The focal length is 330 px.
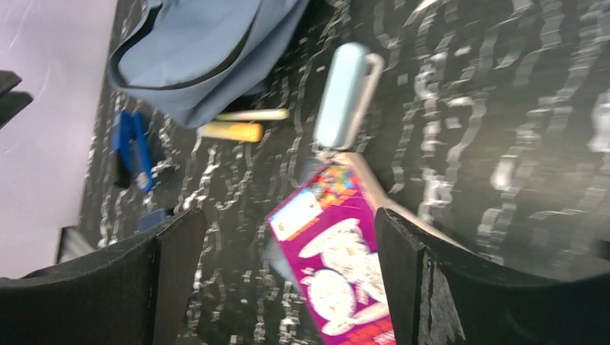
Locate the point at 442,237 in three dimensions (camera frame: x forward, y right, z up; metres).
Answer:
(0.303, 0.127, -0.060)

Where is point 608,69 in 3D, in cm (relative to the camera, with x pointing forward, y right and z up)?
(25.0, 23.1, 7.8)

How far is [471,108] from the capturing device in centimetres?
30.1

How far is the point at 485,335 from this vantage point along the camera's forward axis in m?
0.060

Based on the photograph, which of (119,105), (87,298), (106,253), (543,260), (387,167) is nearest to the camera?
(87,298)

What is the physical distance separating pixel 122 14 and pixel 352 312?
2.305 feet

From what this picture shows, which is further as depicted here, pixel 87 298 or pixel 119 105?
pixel 119 105

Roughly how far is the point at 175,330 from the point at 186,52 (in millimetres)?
327

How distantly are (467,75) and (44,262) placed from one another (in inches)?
36.15

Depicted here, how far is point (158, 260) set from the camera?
0.100 meters

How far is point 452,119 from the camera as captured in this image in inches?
12.18

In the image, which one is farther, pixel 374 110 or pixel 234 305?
pixel 234 305

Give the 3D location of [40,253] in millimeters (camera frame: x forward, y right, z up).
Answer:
(736, -597, -184)

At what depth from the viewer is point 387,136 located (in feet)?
1.128

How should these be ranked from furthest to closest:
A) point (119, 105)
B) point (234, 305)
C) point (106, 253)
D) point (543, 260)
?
point (119, 105) > point (234, 305) > point (543, 260) > point (106, 253)

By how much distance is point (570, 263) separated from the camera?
0.837ft

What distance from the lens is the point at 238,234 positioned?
0.454 metres

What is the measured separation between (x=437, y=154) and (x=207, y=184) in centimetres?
32.8

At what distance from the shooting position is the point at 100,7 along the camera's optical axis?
0.698m

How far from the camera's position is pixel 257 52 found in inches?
14.31

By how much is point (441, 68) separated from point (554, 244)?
181 mm

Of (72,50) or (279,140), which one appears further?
(72,50)

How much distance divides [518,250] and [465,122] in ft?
0.394
